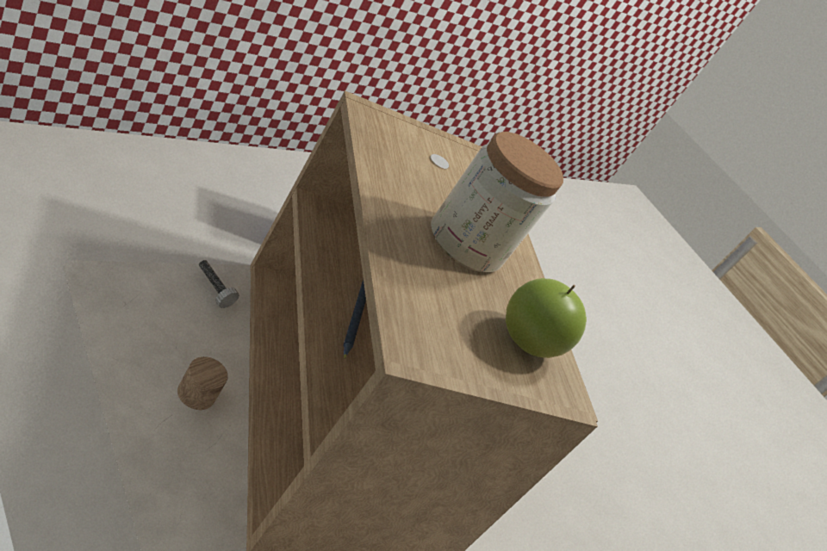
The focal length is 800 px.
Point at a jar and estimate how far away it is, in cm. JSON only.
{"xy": [496, 202], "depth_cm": 72.6}
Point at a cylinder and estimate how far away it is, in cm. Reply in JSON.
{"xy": [202, 383], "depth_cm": 84.2}
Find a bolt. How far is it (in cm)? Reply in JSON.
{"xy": [223, 292], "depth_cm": 97.5}
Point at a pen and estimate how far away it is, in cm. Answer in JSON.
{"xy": [355, 321], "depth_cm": 84.2}
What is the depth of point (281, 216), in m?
1.01
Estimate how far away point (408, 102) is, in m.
1.49
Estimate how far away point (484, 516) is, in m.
0.78
